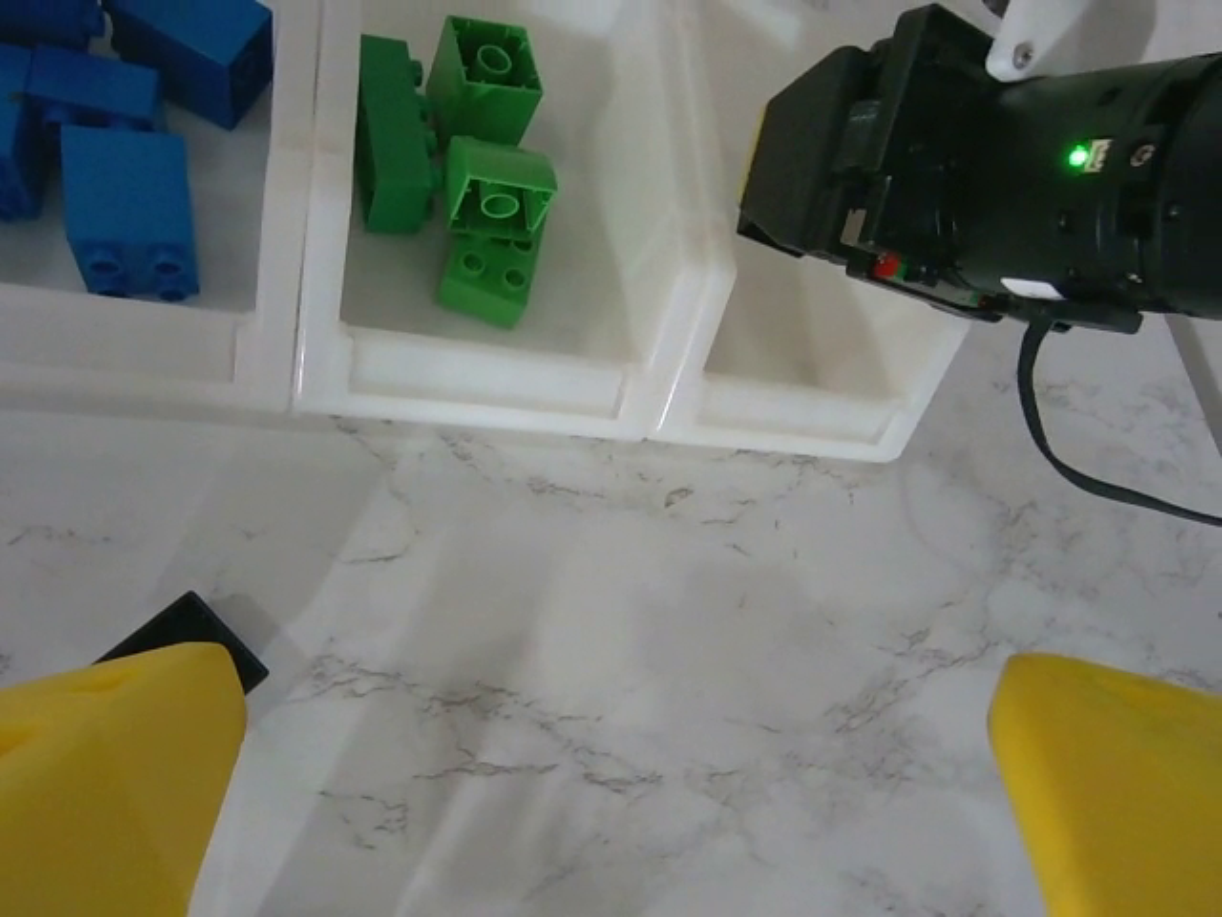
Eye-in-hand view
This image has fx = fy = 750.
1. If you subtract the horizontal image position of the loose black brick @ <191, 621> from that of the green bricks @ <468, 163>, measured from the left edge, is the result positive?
yes
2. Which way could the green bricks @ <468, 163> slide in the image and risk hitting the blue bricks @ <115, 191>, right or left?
left
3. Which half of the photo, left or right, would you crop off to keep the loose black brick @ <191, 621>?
right
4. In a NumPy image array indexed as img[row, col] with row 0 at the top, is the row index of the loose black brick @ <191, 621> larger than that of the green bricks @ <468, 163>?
yes
